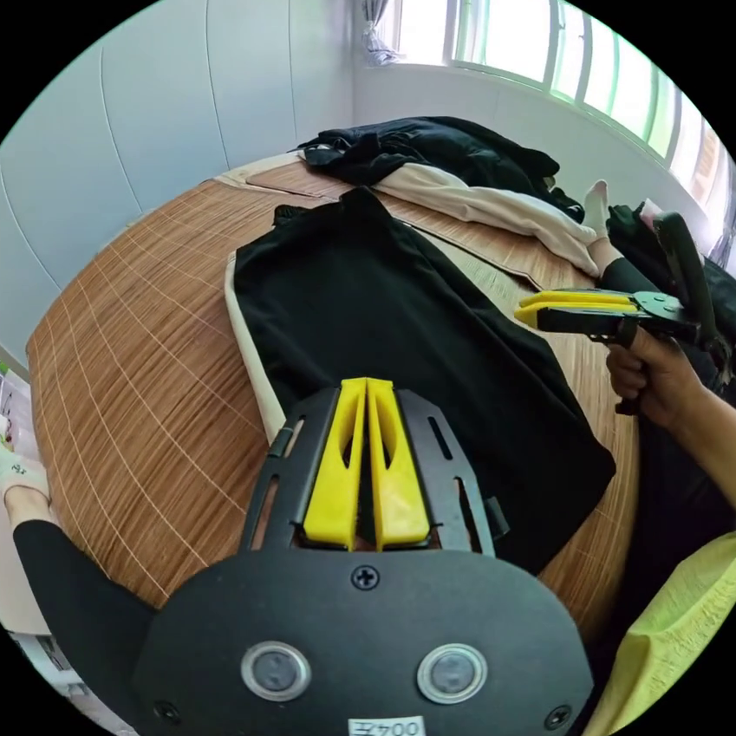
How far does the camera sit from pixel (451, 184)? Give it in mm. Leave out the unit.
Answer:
462
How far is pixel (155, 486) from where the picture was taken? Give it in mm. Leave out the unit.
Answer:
186
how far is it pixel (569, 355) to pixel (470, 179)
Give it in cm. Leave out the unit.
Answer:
63.2
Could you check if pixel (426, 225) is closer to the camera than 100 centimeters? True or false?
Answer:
true
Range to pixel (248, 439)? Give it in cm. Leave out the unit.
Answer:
22.5
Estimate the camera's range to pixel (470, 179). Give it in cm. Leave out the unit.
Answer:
59.2
